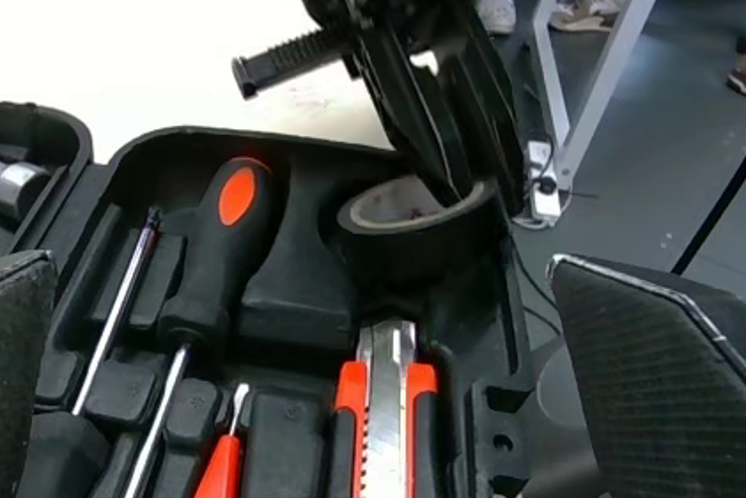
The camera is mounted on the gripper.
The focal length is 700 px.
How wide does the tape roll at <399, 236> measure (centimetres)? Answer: 5.2
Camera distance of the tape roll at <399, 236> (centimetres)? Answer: 20.9
